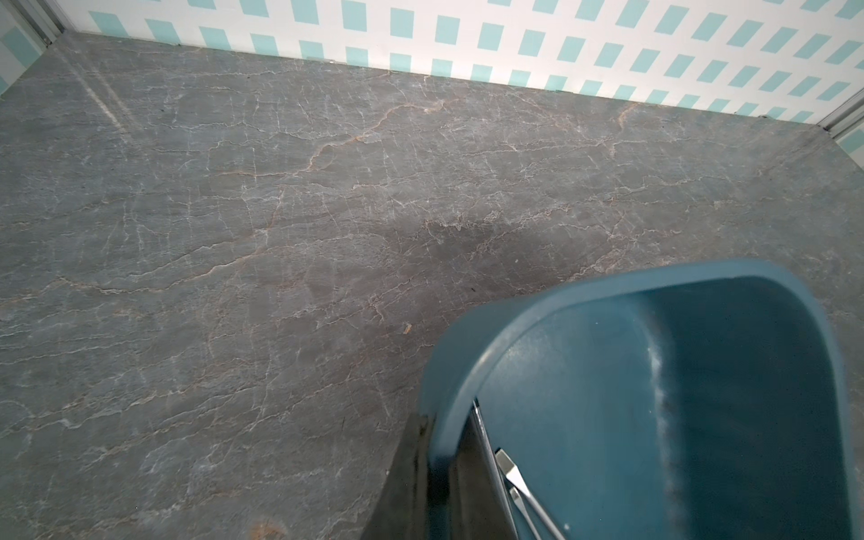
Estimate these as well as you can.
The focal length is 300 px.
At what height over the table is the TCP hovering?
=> ~12.8 cm
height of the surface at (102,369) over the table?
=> ~0.0 cm
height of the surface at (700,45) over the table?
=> ~6.9 cm
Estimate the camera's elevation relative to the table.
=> ~23.5 cm
